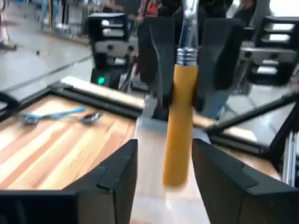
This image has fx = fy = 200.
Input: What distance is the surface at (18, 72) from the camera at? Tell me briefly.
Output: Somewhere near 2851 mm.
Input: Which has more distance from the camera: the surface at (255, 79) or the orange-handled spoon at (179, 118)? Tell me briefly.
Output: The surface at (255, 79), by depth.
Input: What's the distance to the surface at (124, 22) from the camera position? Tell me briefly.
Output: 181 mm, roughly.
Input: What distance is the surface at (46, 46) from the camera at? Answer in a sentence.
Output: I'd say 4284 mm.
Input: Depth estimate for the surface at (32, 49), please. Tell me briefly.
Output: Looks like 3933 mm.
